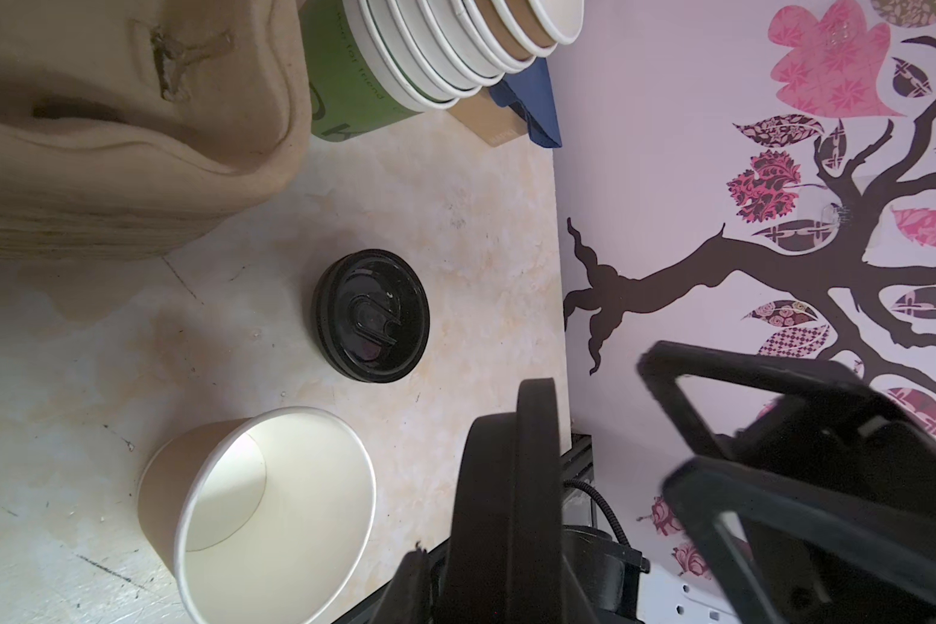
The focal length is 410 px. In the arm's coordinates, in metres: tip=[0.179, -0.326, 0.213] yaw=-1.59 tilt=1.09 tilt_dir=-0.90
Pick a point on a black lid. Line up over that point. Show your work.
Black lid: at (373, 318)
Where the gripper would land: (152, 485)
Error right in the picture ≈ 0.122 m
Error up in the picture ≈ 0.099 m
Picture right, in the arm's axes = (cos(yaw), sin(yaw)) = (cos(-1.59), sin(-1.59)) = (-0.019, -1.000)
Picture up, in the arm's axes = (-sin(yaw), cos(yaw)) = (1.000, -0.019)
Move = error right × picture right + error up × picture up = 0.122 × (-0.019, -1.000) + 0.099 × (1.000, -0.019) = (0.097, -0.124) m
Target = tip + move = (0.179, -0.326) + (0.097, -0.124) = (0.276, -0.450) m
Distance to move = √(0.097² + (-0.124)²) = 0.157 m
Lined up before moving (within 0.02 m)? 0.157 ≥ 0.02, so no
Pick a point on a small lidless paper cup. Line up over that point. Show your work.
Small lidless paper cup: at (256, 493)
Where the gripper would land: (152, 485)
Error right in the picture ≈ 0.052 m
Error up in the picture ≈ -0.012 m
Picture right, in the arm's axes = (cos(yaw), sin(yaw)) = (cos(-1.59), sin(-1.59)) = (-0.019, -1.000)
Picture up, in the arm's axes = (-sin(yaw), cos(yaw)) = (1.000, -0.019)
Move = error right × picture right + error up × picture up = 0.052 × (-0.019, -1.000) + (-0.012) × (1.000, -0.019) = (-0.013, -0.052) m
Target = tip + move = (0.179, -0.326) + (-0.013, -0.052) = (0.166, -0.378) m
Distance to move = √((-0.013)² + (-0.052)²) = 0.054 m
Lined up before moving (within 0.02 m)? 0.054 ≥ 0.02, so no
